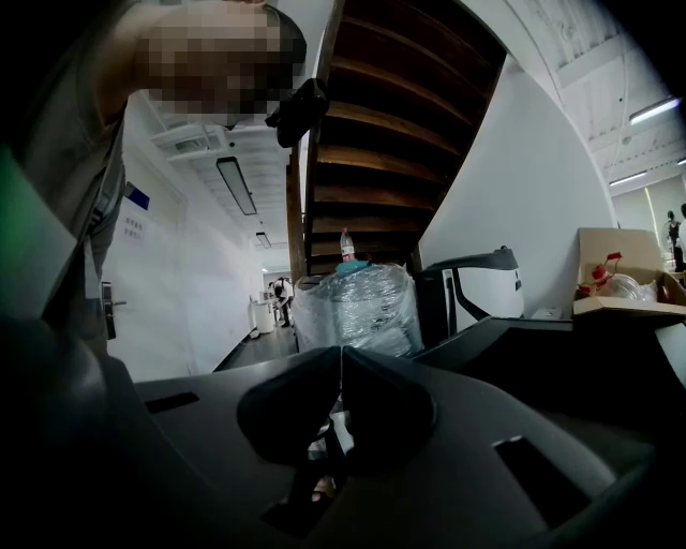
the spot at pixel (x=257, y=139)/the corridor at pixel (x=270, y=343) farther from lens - the corridor at pixel (x=270, y=343)
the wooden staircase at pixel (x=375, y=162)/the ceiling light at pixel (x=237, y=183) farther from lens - the ceiling light
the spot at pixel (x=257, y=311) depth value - 3.64 m
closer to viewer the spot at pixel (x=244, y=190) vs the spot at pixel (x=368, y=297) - the spot at pixel (x=368, y=297)
